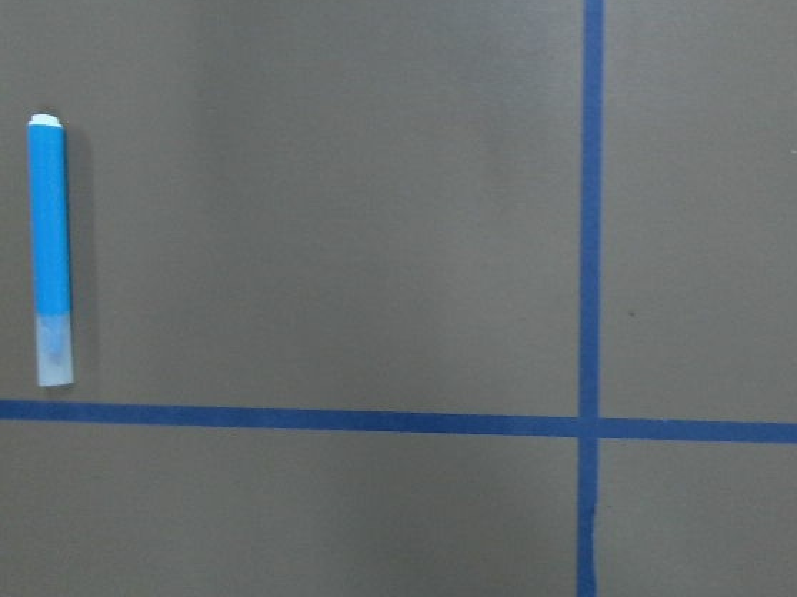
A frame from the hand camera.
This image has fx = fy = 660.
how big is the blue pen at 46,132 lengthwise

roughly 13.6 centimetres

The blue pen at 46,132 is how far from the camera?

roughly 32.2 centimetres

